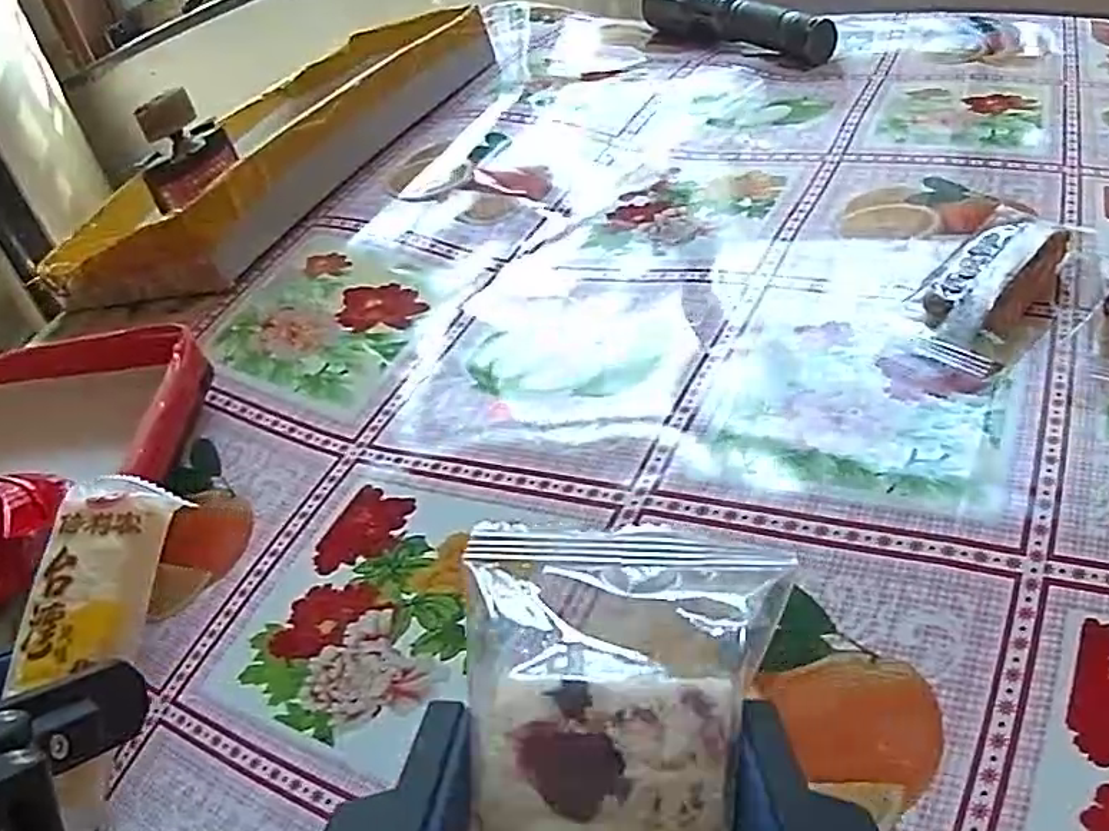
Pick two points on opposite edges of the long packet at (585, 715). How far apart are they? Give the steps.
Real size ≈ 3.6 cm
Endpoints: (469, 701), (737, 734)
Size in pixels = √((737 - 469)² + (734 - 701)²) = 270 px
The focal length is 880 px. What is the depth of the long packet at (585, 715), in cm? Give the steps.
Depth = focal length × real size / size in pixels = 880 × 3.6 / 270 = 11.7 cm
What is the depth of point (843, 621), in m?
0.223
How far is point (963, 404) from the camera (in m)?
0.264
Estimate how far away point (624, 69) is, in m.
0.522
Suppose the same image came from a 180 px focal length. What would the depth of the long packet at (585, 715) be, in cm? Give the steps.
Depth = focal length × real size / size in pixels = 180 × 3.6 / 270 = 2.4 cm
